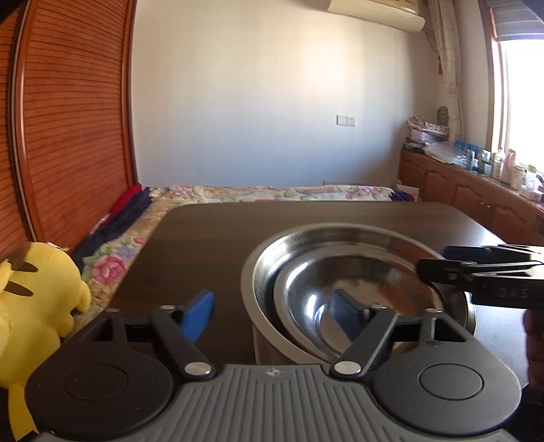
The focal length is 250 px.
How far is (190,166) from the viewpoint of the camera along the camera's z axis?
2.033 meters

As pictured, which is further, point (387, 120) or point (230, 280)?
point (387, 120)

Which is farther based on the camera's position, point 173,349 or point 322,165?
point 322,165

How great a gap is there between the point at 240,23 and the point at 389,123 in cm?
155.9

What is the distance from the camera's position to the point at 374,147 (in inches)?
81.08

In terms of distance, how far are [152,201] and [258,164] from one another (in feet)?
3.689

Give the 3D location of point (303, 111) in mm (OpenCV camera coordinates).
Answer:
(233, -1035, 1902)

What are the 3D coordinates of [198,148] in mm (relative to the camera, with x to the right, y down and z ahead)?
(-639, -745, 1973)

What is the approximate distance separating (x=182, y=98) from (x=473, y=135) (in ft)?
7.912

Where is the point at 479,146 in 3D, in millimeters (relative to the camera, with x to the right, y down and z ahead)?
(1619, -718, 1425)

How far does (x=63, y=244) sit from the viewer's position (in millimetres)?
623

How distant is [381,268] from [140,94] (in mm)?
2309

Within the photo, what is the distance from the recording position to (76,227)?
0.698m

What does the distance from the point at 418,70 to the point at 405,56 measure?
186 mm

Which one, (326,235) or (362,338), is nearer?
(362,338)

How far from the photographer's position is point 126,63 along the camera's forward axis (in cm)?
85.4

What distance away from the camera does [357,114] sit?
6.306ft

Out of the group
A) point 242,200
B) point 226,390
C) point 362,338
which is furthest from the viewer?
point 242,200

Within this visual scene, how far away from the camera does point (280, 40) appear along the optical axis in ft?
5.287

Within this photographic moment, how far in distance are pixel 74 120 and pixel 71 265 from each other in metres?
0.543

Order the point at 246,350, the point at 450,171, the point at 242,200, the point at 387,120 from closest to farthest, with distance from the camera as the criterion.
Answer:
the point at 246,350, the point at 242,200, the point at 450,171, the point at 387,120

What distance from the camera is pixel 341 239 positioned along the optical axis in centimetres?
21.4

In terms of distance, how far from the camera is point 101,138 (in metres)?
0.816
